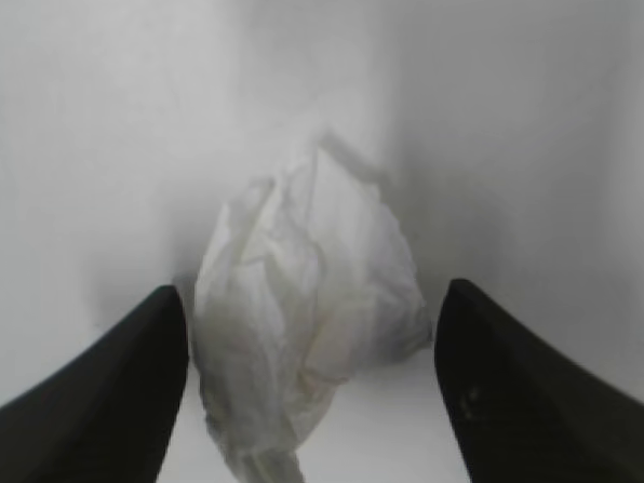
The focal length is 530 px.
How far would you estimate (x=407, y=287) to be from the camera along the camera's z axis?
0.394 feet

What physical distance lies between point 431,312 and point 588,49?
0.220ft

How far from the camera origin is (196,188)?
115 mm

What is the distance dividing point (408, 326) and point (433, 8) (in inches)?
2.66

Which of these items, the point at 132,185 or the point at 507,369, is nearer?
the point at 507,369

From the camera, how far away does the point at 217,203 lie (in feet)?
0.382

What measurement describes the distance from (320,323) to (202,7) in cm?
6.9

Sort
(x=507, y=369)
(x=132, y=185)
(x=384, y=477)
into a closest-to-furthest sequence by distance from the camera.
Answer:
1. (x=507, y=369)
2. (x=132, y=185)
3. (x=384, y=477)

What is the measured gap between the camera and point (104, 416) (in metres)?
0.078

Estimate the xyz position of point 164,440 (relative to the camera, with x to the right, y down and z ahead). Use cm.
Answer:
(-3.1, 3.9, 10.7)

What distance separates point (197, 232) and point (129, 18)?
4.6cm

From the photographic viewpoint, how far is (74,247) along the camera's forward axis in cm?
12.0

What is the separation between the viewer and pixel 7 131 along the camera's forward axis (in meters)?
0.108

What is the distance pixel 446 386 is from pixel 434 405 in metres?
0.027

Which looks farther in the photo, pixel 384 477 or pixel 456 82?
pixel 384 477

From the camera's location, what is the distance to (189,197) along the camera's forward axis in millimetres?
115

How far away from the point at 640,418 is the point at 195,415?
0.349 ft

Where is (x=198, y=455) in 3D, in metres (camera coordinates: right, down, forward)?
(-0.034, 0.058, 0.148)

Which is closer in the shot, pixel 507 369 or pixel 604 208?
pixel 507 369

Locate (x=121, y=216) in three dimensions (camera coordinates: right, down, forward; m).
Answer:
(-0.044, -0.006, 0.117)

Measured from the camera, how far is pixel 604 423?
0.070 metres

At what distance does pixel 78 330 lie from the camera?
130 mm

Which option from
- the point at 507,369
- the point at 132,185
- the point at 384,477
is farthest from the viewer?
the point at 384,477
